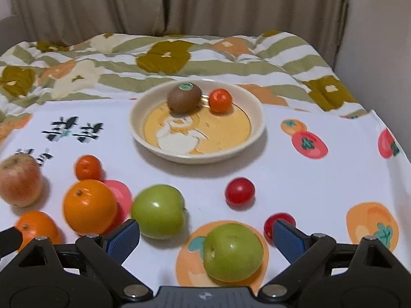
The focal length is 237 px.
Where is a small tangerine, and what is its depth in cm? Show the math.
Location: (220, 100)
Edge pixels: (220, 88), (220, 115)
Apparent span = 115 - 88 = 27 px
Physical span ~ 4.2 cm
Distance = focal length * physical span / apparent span = 237 * 4.2 / 27 = 36.9 cm
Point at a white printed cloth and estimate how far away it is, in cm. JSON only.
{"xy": [327, 181], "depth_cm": 28.0}
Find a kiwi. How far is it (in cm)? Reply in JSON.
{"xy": [184, 97], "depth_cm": 34.4}
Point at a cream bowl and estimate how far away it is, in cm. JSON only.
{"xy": [141, 124], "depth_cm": 33.5}
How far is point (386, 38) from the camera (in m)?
0.665
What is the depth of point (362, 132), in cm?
35.1
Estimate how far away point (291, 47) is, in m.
0.917
